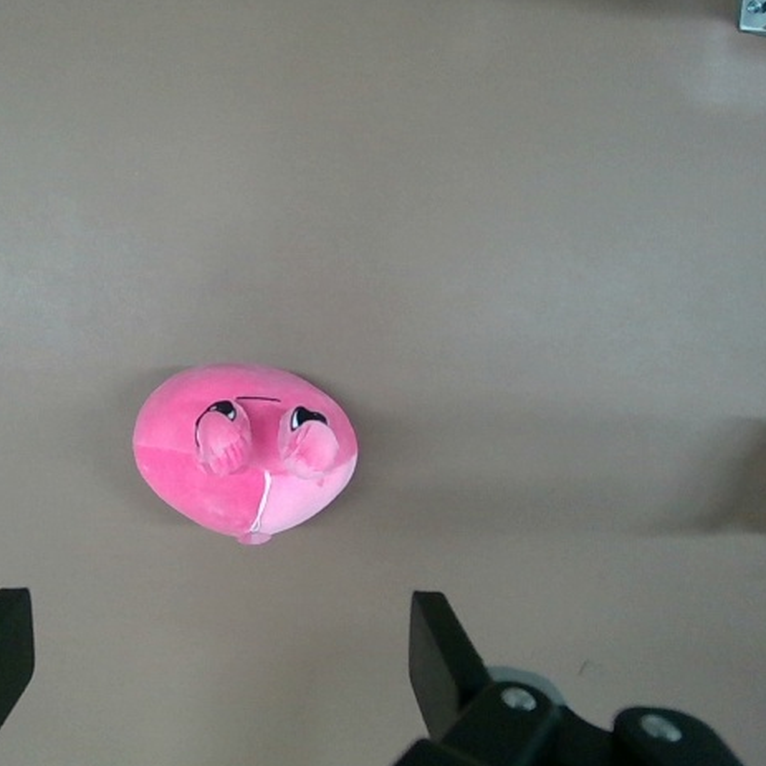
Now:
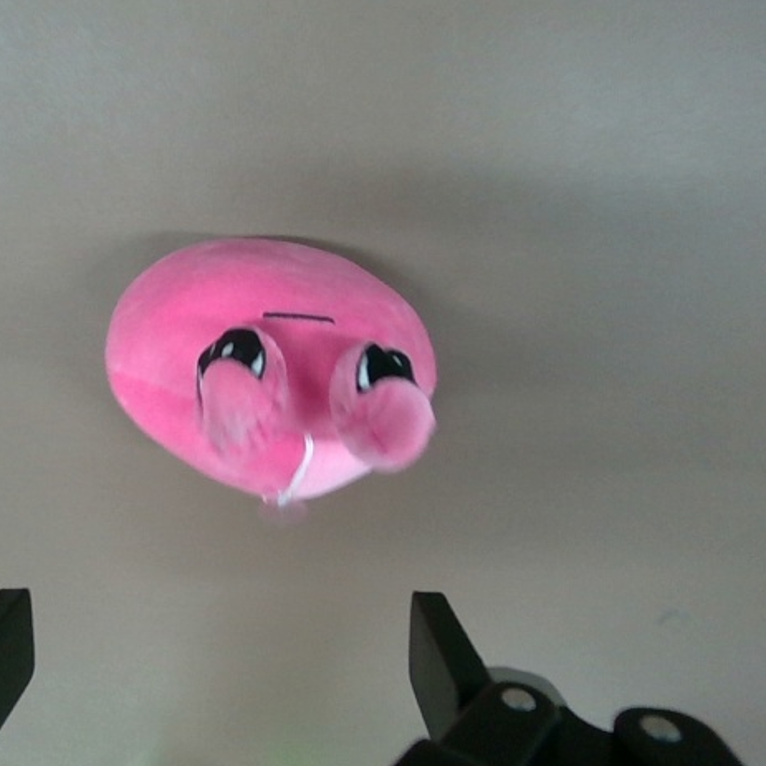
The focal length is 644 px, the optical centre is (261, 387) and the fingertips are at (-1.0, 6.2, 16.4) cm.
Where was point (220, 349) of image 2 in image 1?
[209, 411]
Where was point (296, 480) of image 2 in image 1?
[262, 508]
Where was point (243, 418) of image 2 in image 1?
[222, 441]
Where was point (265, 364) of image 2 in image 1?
[236, 416]
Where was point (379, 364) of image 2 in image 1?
[304, 414]
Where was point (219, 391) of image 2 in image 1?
[208, 427]
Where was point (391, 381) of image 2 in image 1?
[311, 421]
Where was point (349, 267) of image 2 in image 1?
[293, 377]
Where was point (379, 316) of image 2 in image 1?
[310, 400]
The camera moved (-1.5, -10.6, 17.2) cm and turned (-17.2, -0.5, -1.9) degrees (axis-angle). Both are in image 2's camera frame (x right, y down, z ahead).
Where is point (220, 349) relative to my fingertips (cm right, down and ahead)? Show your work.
In image 1: (209, 411)
Lens distortion: small
Without the rotation = (209, 411) rotated by (17.2, 0.5, 1.9) degrees = (215, 212)
Disparity in y = 212 - 349 = -137 px
Pixels from centre = 212 - 387 = -175 px
Depth = (focal length × move down - pixels from centre × move ahead) / disparity = (644 × (-10.6) - (-175) × 17.2) / (-137) = (-6826.4 - (-3010)) / (-137) = -3816.4 / (-137) = 27.9 cm
Right of the camera = (x - centre x) × depth / focal length = (220 - 261) × 27.9 / 644 = -1.8 cm
Down from the camera = (y - centre y) × depth / focal length = (349 - 387) × 27.9 / 644 = -1.6 cm
From the fingertips = (right, down, depth) - fingertips = (-1.8, -1.6, 27.9) - (-1.0, 6.2, 16.4) = (-0.8, -7.8, 11.5) cm
Between the fingers? no
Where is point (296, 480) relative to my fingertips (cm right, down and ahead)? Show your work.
In image 1: (262, 508)
Lens distortion: small
Without the rotation = (262, 508) rotated by (17.2, 0.5, 1.9) degrees = (267, 313)
Disparity in y = 313 - 480 = -167 px
Pixels from centre = 313 - 387 = -74 px
Depth = (focal length × move down - pixels from centre × move ahead) / disparity = (644 × (-10.6) - (-74) × 17.2) / (-167) = (-6826.4 - (-1272.8)) / (-167) = -5553.6 / (-167) = 33.3 cm
Right of the camera = (x - centre x) × depth / focal length = (296 - 261) × 33.3 / 644 = 1.8 cm
Down from the camera = (y - centre y) × depth / focal length = (480 - 387) × 33.3 / 644 = 4.8 cm
From the fingertips = (right, down, depth) - fingertips = (1.8, 4.8, 33.3) - (-1.0, 6.2, 16.4) = (2.8, -1.4, 16.9) cm
Between the fingers? no
